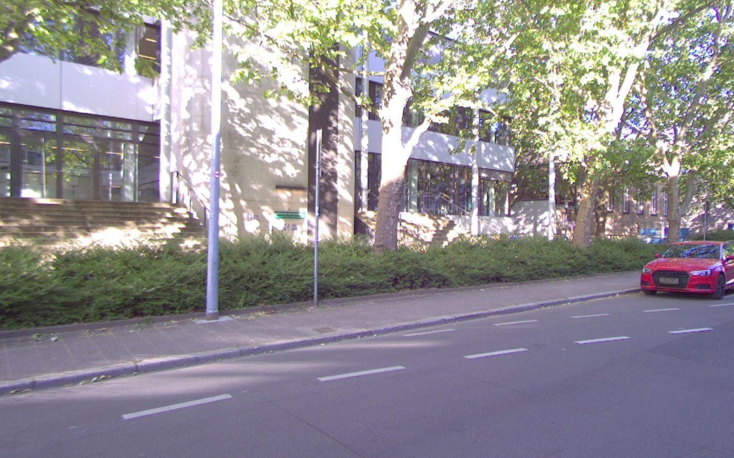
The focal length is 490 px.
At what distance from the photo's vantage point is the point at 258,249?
955cm

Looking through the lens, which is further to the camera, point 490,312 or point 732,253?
point 732,253

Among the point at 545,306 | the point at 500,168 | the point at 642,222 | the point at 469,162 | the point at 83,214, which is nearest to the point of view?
the point at 545,306

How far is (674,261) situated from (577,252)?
12.3 ft

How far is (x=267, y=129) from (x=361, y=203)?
5.42 m

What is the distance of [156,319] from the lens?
304 inches

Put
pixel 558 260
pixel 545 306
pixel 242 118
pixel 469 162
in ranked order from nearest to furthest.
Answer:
pixel 545 306, pixel 558 260, pixel 242 118, pixel 469 162

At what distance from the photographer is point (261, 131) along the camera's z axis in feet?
57.3

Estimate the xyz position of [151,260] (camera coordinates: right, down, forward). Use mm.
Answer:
(-3856, 539, 9020)

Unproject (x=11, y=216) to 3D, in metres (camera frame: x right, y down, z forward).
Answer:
(-9.12, -0.30, 13.03)

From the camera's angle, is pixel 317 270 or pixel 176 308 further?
pixel 317 270

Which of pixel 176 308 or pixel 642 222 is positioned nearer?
pixel 176 308

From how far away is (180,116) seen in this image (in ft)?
56.1

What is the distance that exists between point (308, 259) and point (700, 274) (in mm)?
9341

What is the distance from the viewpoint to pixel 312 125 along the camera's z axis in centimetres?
1877

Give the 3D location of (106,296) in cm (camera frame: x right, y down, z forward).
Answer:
(-383, 96, 742)

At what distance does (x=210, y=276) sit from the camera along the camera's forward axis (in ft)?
26.2

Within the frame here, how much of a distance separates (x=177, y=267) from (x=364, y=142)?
45.8 feet

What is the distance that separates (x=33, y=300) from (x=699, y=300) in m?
13.0

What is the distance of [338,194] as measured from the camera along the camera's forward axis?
19534mm

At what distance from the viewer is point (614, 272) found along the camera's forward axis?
16.8 m

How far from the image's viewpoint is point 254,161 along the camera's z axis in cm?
1732

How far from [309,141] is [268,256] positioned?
9.34m
